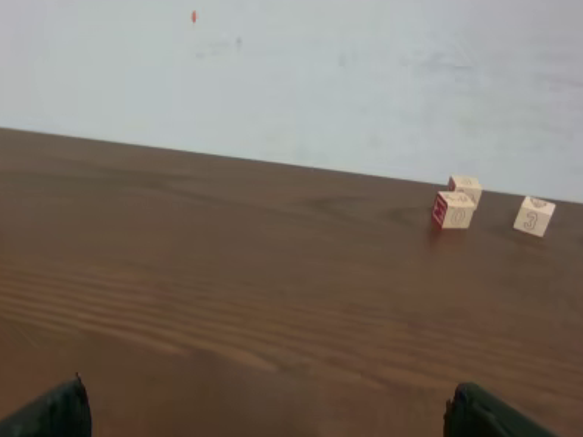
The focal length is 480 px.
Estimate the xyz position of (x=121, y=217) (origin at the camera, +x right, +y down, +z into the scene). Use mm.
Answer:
(-173, -1, 479)

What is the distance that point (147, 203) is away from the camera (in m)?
0.509

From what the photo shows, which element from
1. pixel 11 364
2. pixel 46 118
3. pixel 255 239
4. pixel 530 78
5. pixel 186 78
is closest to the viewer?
pixel 11 364

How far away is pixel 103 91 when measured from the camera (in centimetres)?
61.7

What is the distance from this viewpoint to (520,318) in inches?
15.55

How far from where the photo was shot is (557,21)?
0.515m

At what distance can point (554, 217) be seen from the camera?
1.858ft

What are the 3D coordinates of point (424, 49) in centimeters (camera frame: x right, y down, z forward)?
(14.7, -18.8, 54.4)

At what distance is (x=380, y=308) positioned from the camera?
1.276 feet

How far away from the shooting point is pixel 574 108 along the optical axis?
55.4cm

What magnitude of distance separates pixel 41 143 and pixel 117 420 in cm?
47.2

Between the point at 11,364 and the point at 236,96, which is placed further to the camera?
the point at 236,96

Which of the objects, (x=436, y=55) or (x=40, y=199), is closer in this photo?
(x=40, y=199)

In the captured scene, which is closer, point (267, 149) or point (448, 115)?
point (448, 115)

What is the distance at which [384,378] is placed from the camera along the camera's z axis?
0.324 m

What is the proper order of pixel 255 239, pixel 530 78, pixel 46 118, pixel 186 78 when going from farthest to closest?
1. pixel 46 118
2. pixel 186 78
3. pixel 530 78
4. pixel 255 239

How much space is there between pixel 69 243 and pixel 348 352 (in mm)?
269

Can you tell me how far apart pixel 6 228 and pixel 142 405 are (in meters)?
0.260

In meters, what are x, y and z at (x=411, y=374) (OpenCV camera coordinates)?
(0.082, 0.108, 0.329)

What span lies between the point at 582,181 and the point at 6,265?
632 millimetres

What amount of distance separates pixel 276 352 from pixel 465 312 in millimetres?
167

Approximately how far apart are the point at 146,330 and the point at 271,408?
111 mm

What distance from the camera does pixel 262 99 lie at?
1.952 ft
